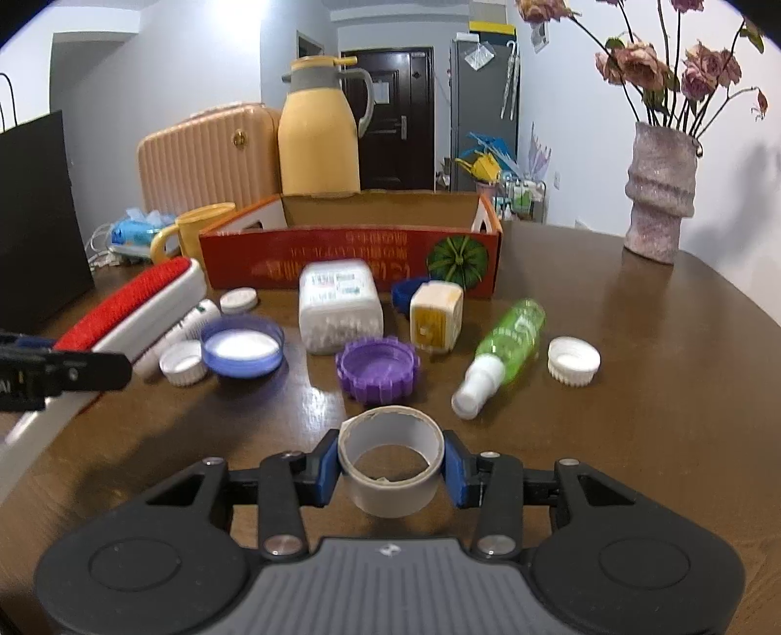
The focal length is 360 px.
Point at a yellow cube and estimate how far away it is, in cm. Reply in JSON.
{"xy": [435, 315], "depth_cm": 25.8}
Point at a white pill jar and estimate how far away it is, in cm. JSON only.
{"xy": [339, 306], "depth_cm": 26.1}
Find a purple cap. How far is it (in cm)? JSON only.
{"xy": [379, 369], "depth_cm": 24.0}
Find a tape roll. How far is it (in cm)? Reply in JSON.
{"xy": [391, 467], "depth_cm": 18.8}
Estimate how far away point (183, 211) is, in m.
0.571
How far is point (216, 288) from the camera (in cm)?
39.1
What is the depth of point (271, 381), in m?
0.251
